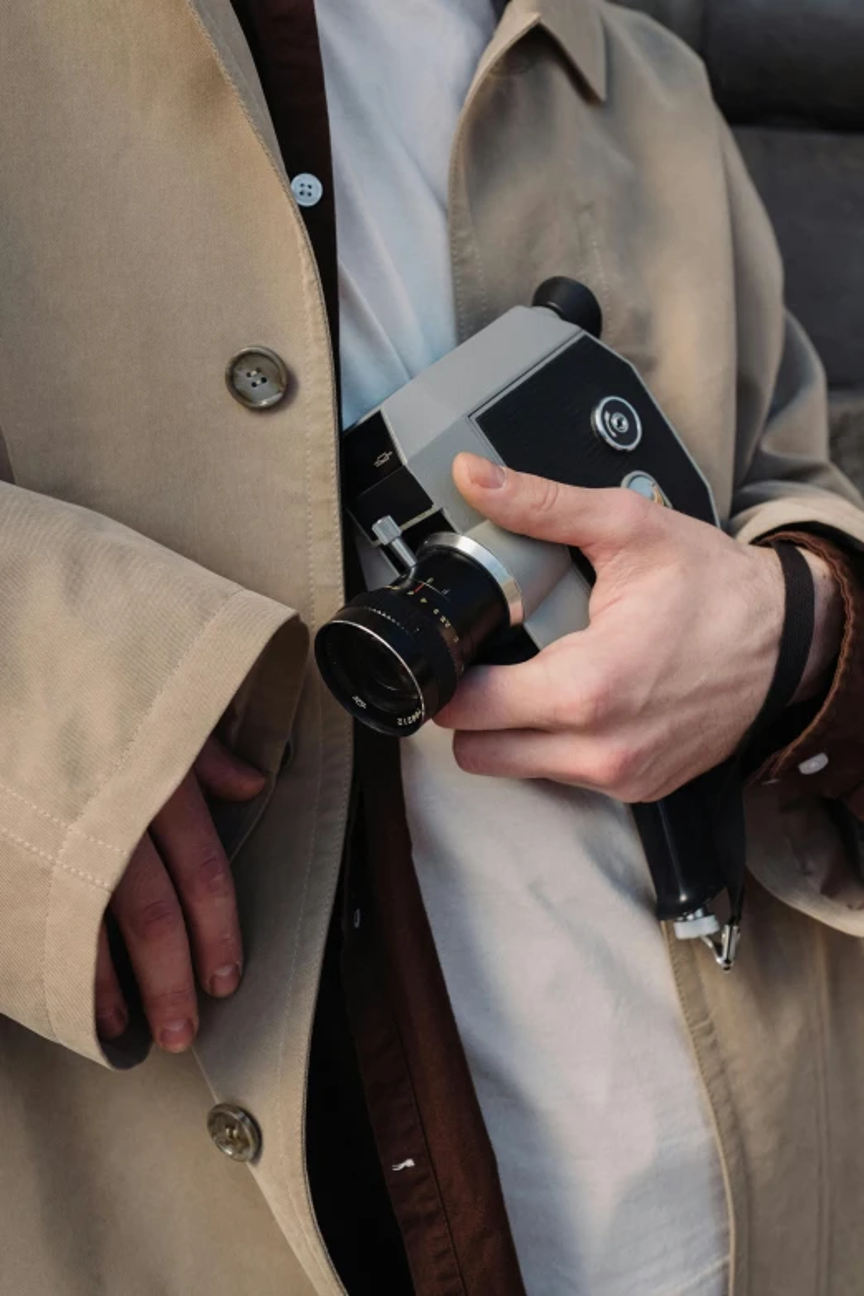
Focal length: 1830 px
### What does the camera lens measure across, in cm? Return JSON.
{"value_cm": 4.0}

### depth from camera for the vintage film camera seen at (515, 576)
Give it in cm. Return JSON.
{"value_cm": 58.6}

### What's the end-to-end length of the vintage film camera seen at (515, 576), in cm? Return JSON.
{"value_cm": 22.2}

